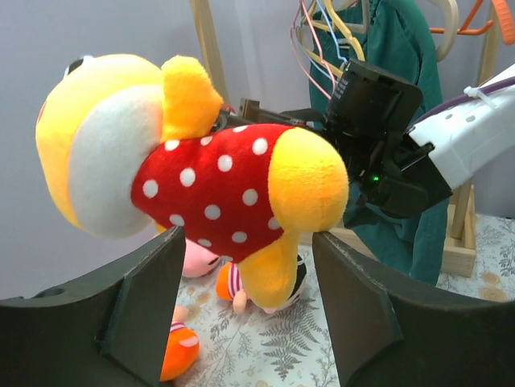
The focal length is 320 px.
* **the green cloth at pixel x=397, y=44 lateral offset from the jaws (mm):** 191 to the right
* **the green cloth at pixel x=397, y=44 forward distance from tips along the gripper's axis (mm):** 331
